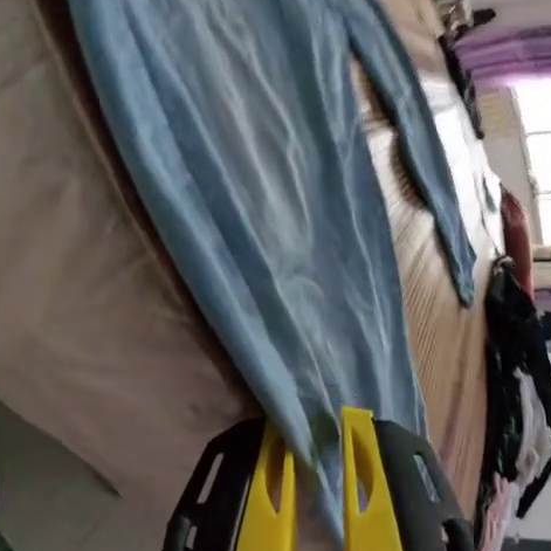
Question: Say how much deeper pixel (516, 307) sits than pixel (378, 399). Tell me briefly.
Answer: Measured from the camera, pixel (516, 307) sits behind pixel (378, 399) by 0.555 metres.

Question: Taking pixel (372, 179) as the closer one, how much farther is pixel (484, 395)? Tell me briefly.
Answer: Compared with pixel (372, 179), pixel (484, 395) is farther from the lens by 0.333 metres.

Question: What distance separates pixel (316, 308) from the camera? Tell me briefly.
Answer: The camera sees pixel (316, 308) at a depth of 0.245 metres.

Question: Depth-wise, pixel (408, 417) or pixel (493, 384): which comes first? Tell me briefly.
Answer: Of pixel (408, 417) and pixel (493, 384), the camera is closer to pixel (408, 417).

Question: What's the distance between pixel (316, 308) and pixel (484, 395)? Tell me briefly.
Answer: A string stretched from pixel (316, 308) to pixel (484, 395) would measure 0.688 metres.

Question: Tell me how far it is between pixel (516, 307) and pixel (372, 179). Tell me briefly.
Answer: Taking depth into account, pixel (516, 307) and pixel (372, 179) are 0.810 metres apart.

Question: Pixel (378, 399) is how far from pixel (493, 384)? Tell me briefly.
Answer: In the real scene, pixel (493, 384) and pixel (378, 399) are separated by 0.664 metres, point to point.

